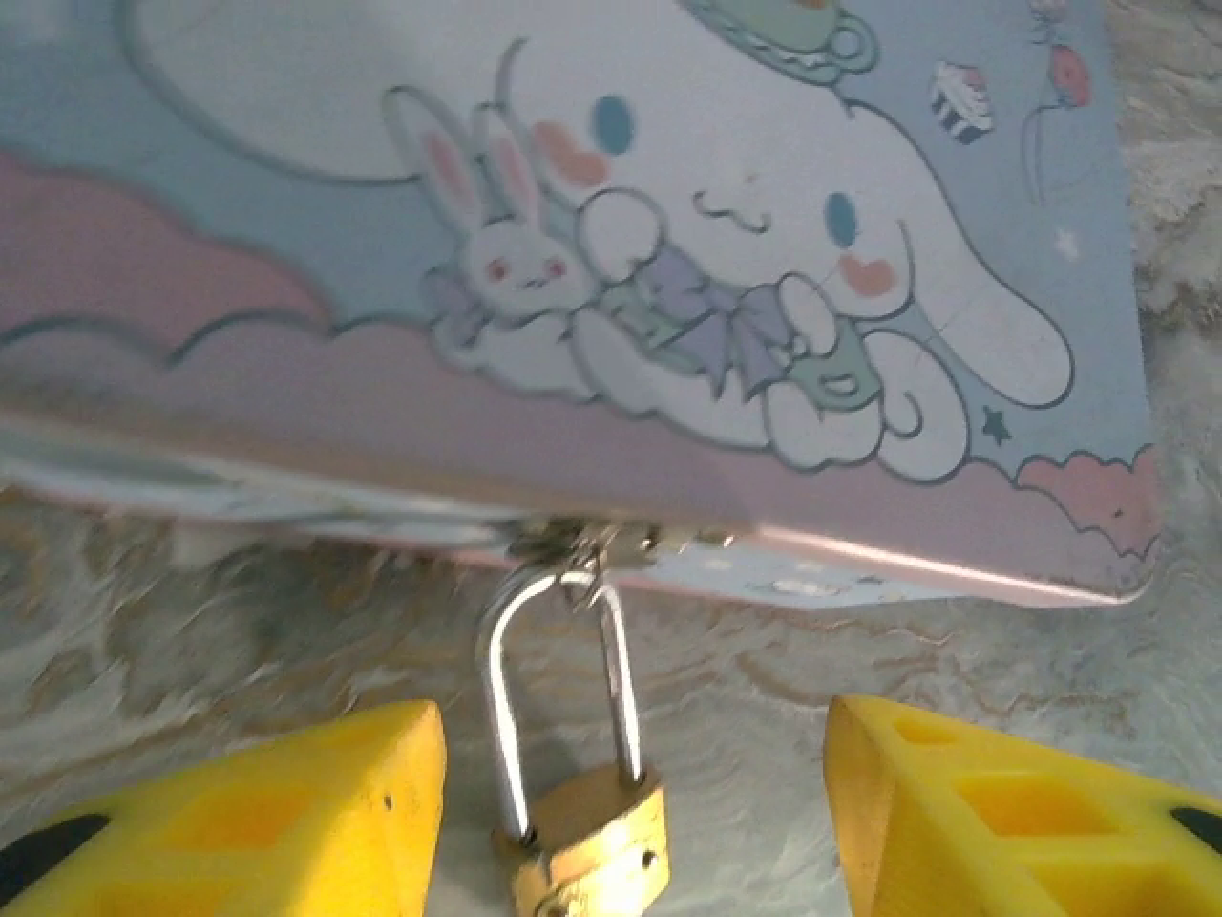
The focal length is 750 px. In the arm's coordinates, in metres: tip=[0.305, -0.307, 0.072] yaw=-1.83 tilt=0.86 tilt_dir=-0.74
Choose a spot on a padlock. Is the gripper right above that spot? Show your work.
Padlock: at (589, 845)
Going straight down, the gripper lands at: (495, 722)
Offset right in the image ≈ 0.009 m
Offset up in the image ≈ -0.018 m
Image right, in the arm's axes = (cos(yaw), sin(yaw)) = (cos(-1.83), sin(-1.83)) = (-0.256, -0.967)
Image up, in the arm's axes = (-sin(yaw), cos(yaw)) = (0.967, -0.256)
Move = offset right × image right + offset up × image up = 0.009 × (-0.256, -0.967) + (-0.018) × (0.967, -0.256) = (-0.020, -0.004) m
New position = tip + move = (0.305, -0.307) + (-0.020, -0.004) = (0.285, -0.311) m
Length of the move = √((-0.020)² + (-0.004)²) = 0.02040 m
Lined up (within 0.02 m)? 0.02040 ≥ 0.02, so no
